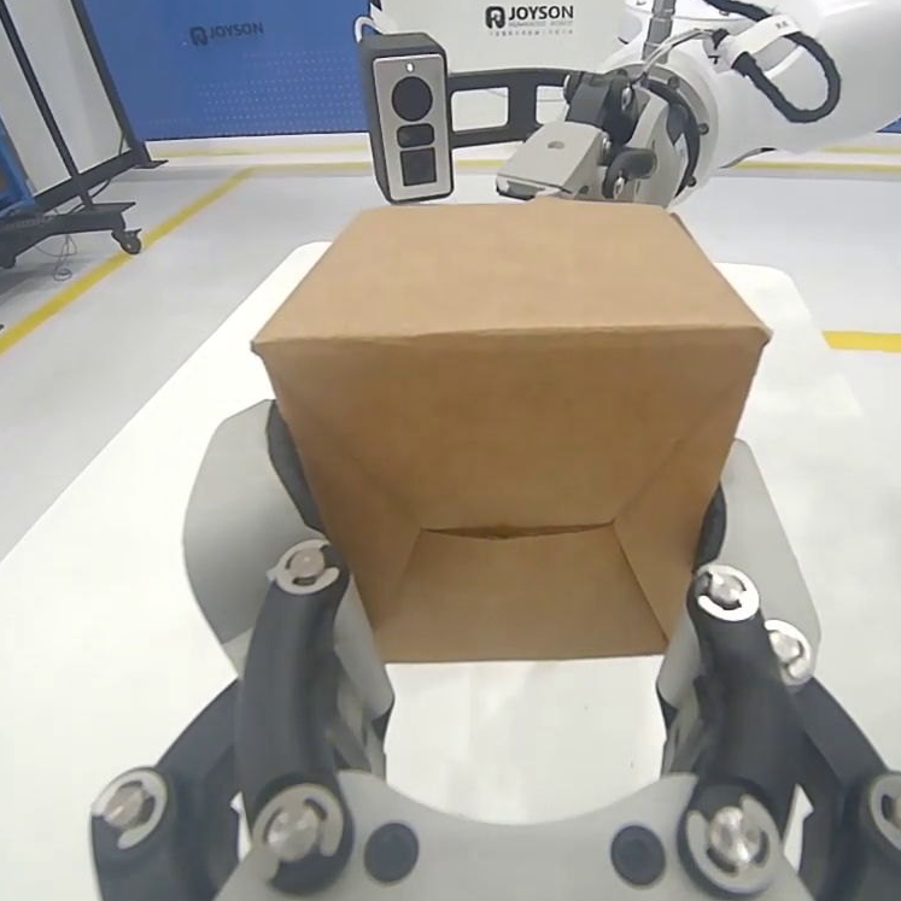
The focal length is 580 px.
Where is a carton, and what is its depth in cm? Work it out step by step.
Pixel: (507, 367)
Edges: (292, 437), (737, 424)
Apparent span = √((737 − 292)² + (437 − 424)²) = 445 px
True span ≈ 7.6 cm
Depth = focal length × true span ÷ apparent span = 580 × 7.6 ÷ 445 = 9.9 cm
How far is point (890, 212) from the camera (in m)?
2.32
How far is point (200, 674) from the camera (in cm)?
29.9
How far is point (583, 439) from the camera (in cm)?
9.8
